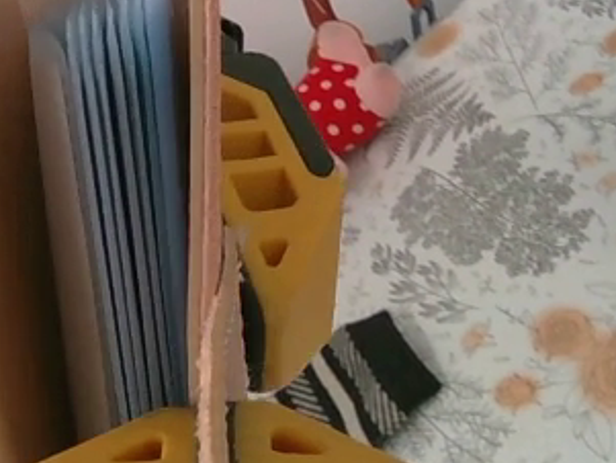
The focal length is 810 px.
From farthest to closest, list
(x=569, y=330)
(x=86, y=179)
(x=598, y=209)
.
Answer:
1. (x=598, y=209)
2. (x=569, y=330)
3. (x=86, y=179)

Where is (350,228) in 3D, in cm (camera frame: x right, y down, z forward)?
(3.0, -0.3, 60.4)

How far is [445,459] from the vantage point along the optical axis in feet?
1.42

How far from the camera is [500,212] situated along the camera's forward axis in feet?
1.71

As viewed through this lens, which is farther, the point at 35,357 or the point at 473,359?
the point at 473,359

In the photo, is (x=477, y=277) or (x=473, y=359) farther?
(x=477, y=277)

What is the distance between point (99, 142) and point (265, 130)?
6.4cm

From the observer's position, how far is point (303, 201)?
0.14 metres

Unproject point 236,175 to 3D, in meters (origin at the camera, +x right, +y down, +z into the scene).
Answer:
(-0.013, -0.010, 0.141)

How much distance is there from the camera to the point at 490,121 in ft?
1.90

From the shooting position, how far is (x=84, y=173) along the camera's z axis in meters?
0.09

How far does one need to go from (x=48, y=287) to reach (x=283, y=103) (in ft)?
0.24

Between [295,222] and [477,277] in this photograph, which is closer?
[295,222]

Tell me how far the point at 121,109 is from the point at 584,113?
0.48m

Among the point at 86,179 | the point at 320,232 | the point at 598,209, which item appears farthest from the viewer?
the point at 598,209

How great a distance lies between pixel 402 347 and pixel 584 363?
10.0 cm

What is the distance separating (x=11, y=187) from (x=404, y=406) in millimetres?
384

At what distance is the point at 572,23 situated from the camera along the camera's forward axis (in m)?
0.59

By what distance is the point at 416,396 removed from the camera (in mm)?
458

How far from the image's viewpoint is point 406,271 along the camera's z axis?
1.770 ft

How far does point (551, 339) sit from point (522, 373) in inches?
0.93

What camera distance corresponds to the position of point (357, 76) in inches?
24.80

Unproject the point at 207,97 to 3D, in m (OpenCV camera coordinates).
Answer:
(-0.012, -0.016, 0.092)
